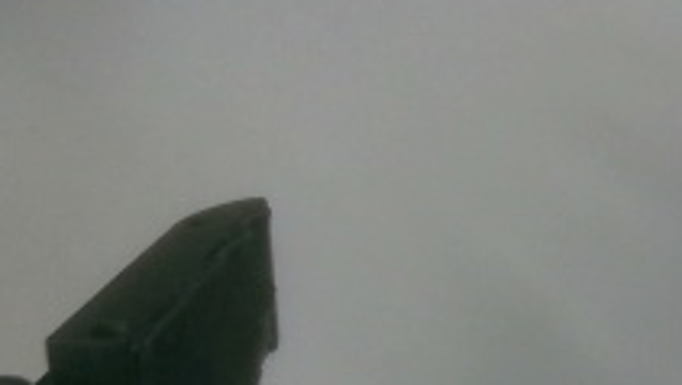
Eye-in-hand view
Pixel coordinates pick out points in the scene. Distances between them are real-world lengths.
Q: distance between the spot at pixel (612,8) and the spot at pixel (399,328)?
=> Looks like 14.7 cm.
how far is the spot at pixel (502,296) from the spot at pixel (479,334) in real life
=> Around 1.3 cm, point to point.
need distance the spot at pixel (208,1) to the spot at pixel (150,46)
=> Looks like 3.0 cm.
